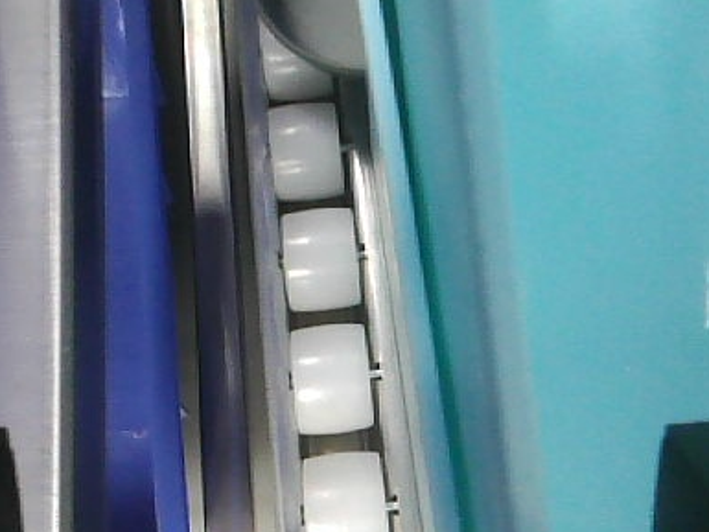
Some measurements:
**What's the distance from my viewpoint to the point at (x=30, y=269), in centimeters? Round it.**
The camera is 24 cm from the point at (x=30, y=269).

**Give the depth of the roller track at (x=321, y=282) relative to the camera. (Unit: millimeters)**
The depth is 287 mm.

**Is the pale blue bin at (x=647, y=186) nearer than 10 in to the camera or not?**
Yes.

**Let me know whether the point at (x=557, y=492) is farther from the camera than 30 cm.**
No.

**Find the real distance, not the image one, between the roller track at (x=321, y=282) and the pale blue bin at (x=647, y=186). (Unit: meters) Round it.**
It's about 0.11 m.

